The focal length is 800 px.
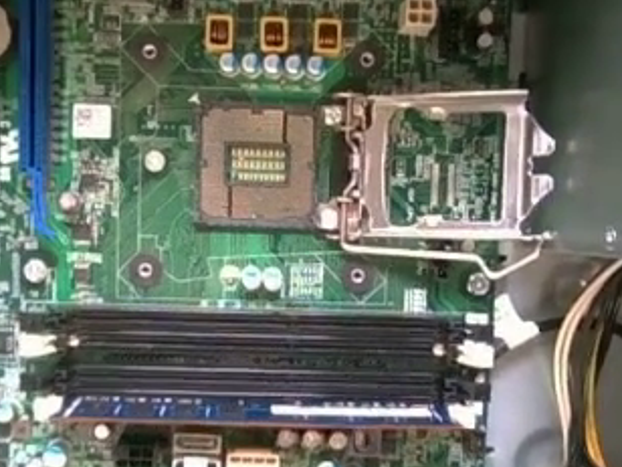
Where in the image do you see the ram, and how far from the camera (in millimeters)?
(261, 411), 267 millimeters

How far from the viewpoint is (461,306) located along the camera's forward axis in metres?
0.290

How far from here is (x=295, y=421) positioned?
26.0cm

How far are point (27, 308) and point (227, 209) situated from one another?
0.079 m

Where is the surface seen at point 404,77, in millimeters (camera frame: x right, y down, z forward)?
(32, -53, 287)

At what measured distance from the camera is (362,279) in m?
0.286

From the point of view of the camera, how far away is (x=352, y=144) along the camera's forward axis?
28.0cm

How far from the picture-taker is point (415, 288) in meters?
0.289

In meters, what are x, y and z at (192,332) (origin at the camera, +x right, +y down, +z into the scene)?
(-0.041, 0.035, 0.276)

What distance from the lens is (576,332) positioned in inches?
11.60

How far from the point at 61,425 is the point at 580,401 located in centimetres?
19.0

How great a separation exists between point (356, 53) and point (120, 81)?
0.082 metres

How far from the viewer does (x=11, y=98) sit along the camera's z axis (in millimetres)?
275

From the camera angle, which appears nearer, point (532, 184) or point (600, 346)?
point (532, 184)

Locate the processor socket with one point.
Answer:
(261, 170)

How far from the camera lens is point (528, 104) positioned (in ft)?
0.963

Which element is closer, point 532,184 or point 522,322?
point 532,184

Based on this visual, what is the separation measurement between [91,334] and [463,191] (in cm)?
14.0
